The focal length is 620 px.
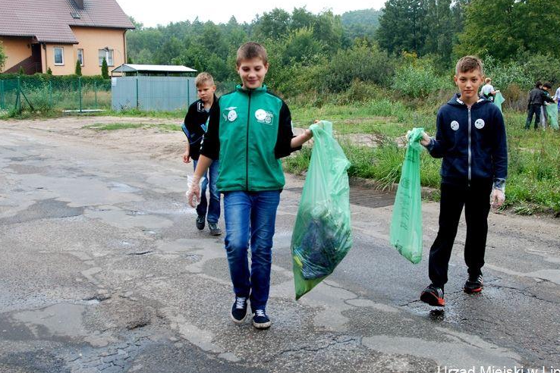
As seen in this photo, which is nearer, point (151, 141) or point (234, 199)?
point (234, 199)

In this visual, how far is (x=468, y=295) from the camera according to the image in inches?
191

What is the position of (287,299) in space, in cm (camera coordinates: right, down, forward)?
(6, 87, 475)

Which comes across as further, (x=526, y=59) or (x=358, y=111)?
(x=526, y=59)

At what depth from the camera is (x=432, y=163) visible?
33.8ft

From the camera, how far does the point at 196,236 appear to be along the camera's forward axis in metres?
6.81

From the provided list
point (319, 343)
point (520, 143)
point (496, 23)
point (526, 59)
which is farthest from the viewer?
point (496, 23)

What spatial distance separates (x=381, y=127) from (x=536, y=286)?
13.2 metres

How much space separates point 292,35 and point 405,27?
55.3 feet

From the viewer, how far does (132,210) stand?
321 inches

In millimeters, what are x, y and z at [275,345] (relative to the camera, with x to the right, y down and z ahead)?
(-26, 995, 3867)

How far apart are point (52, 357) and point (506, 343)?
2.80 metres

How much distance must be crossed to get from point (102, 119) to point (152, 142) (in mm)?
9550

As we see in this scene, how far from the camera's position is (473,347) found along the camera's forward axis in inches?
151

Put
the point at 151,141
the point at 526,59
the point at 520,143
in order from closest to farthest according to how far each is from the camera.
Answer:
the point at 520,143
the point at 151,141
the point at 526,59

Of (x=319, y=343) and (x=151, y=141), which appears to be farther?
(x=151, y=141)

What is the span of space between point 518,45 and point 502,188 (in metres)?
51.6

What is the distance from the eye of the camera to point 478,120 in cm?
445

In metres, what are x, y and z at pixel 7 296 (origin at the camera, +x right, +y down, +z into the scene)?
(-2.12, 0.85, 4.84)

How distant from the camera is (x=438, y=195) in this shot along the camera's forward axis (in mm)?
8726

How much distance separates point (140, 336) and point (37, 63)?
51718 millimetres

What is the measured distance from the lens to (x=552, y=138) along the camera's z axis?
1444cm

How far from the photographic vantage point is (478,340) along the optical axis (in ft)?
12.9
